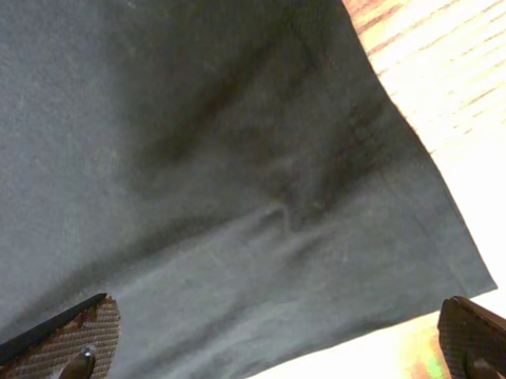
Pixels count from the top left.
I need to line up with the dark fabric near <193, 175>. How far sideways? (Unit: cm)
3.9 cm left.
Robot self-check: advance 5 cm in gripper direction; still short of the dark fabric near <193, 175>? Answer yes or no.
Yes.
